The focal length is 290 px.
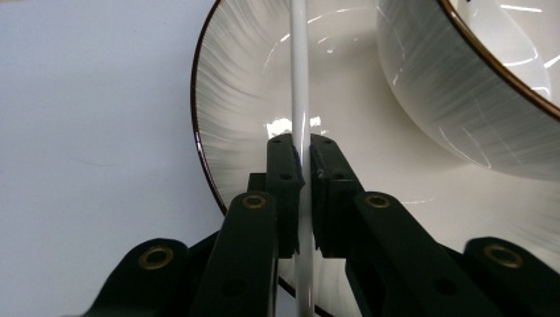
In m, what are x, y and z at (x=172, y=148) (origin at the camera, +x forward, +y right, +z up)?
(0.123, -0.046, 0.004)

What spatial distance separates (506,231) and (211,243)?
126 mm

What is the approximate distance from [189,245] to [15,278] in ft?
0.199

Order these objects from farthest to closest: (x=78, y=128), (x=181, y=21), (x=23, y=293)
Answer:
(x=181, y=21) → (x=78, y=128) → (x=23, y=293)

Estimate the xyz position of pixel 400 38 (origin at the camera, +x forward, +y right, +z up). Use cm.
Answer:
(8.8, 3.8, 3.7)

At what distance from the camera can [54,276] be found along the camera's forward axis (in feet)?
0.338

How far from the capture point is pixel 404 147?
5.06 inches

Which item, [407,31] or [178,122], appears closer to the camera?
[407,31]

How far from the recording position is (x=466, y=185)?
0.129m

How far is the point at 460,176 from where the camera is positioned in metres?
0.129

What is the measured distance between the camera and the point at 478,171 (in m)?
0.131

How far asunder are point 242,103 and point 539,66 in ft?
0.415

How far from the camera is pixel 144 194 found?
0.116m

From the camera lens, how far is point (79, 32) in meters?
0.133

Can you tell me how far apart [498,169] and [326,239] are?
0.211 ft

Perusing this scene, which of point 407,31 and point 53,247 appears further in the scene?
point 53,247

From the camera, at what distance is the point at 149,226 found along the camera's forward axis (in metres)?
0.112
